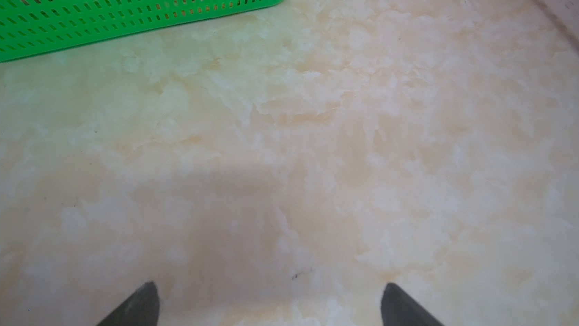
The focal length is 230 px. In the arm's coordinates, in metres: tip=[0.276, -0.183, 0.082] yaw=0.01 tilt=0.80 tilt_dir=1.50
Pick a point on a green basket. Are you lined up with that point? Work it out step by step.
Green basket: at (22, 7)
Where the gripper would land if lowered vertically: (257, 277)
Gap right in the picture ~ -0.162 m
Gap up in the picture ~ 0.164 m
Picture right, in the arm's axes = (cos(yaw), sin(yaw)) = (cos(0.01), sin(0.01)) = (1.000, 0.010)
Picture up, in the arm's axes = (-sin(yaw), cos(yaw)) = (-0.010, 1.000)
Move = gap right * picture right + gap up * picture up = -0.162 * (1.000, 0.010) + 0.164 * (-0.010, 1.000) = (-0.164, 0.162) m
Target = tip + move = (0.276, -0.183) + (-0.164, 0.162) = (0.112, -0.021) m
Distance to move = sqrt((-0.164)**2 + 0.162**2) = 0.231 m
Lined up (within 0.02 m)? 0.231 >= 0.02, so no
